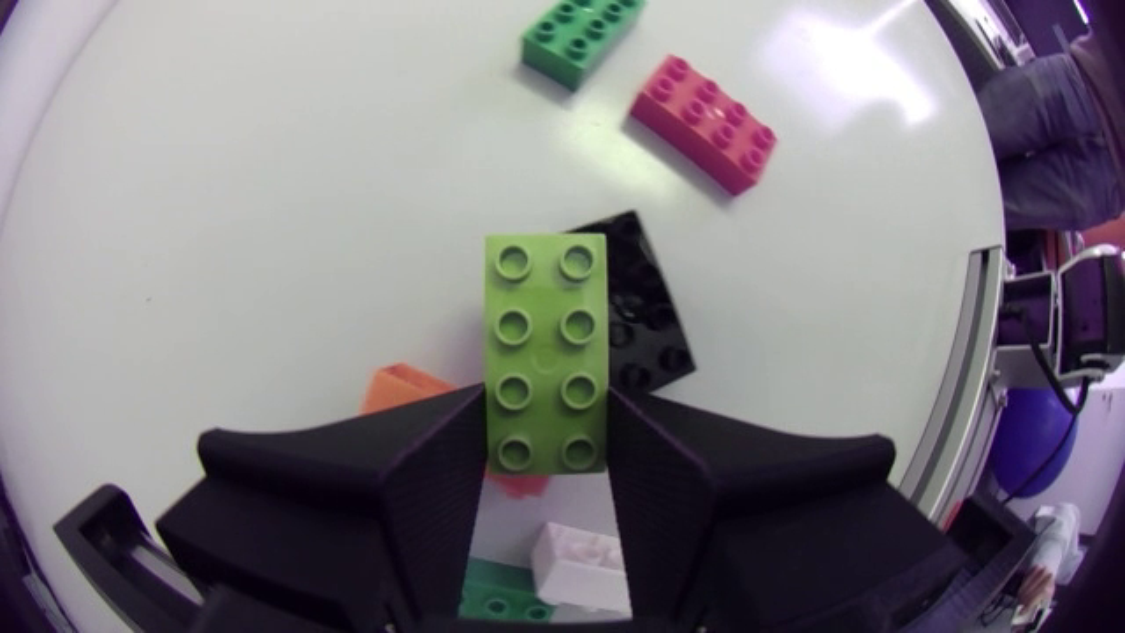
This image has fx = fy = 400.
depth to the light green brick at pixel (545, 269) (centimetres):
10.2
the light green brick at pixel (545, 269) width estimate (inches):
1.2
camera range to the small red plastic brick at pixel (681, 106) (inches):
5.8
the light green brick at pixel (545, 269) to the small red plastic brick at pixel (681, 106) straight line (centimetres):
10.1
